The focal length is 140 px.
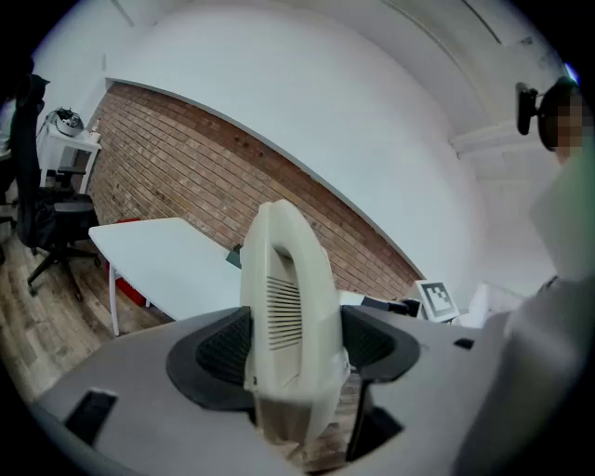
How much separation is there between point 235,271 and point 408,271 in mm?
1490

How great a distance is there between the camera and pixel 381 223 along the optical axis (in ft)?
2.78

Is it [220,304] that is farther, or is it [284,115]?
[284,115]

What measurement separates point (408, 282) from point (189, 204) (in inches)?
78.37

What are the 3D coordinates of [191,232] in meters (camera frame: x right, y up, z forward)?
(-0.645, 0.034, 0.739)

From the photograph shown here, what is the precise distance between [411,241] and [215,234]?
141.6 cm

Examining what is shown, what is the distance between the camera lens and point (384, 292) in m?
1.14

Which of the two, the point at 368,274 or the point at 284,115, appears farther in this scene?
the point at 368,274

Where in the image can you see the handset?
(284, 316)

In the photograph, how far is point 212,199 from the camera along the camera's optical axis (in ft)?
2.62

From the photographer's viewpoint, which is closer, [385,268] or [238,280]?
[238,280]

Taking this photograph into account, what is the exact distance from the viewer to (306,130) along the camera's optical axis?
68.0cm

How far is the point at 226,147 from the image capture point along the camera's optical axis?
75.6cm

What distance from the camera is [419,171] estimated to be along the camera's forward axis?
821mm

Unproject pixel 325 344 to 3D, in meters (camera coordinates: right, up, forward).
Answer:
(0.016, -0.061, 0.069)

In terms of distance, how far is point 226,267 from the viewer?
2.287ft

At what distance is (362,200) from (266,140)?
26.00 inches

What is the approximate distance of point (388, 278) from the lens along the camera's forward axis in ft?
3.65
